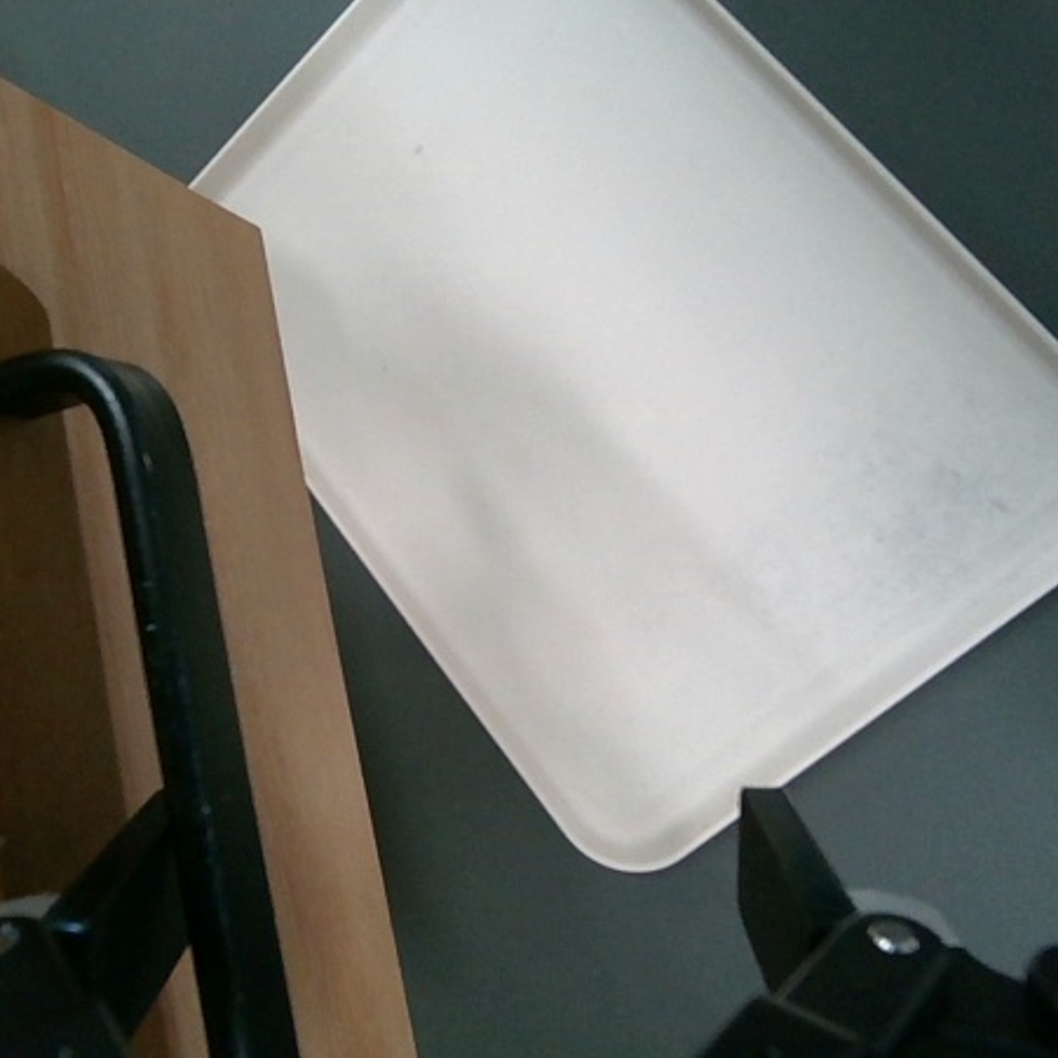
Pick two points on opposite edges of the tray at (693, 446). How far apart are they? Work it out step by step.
Actual size ≈ 27.1 cm
Edges: (356, 545), (872, 158)
Apparent size = √((872 - 356)² + (545 - 158)²) = 645 px
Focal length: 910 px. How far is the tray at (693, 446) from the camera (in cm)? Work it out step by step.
Depth = focal length × actual size / apparent size = 910 × 27.1 / 645 = 38.2 cm
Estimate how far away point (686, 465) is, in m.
0.374
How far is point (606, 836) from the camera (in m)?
0.383
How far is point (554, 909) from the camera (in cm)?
39.3
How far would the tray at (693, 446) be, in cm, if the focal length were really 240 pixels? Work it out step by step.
Depth = focal length × actual size / apparent size = 240 × 27.1 / 645 = 10.1 cm
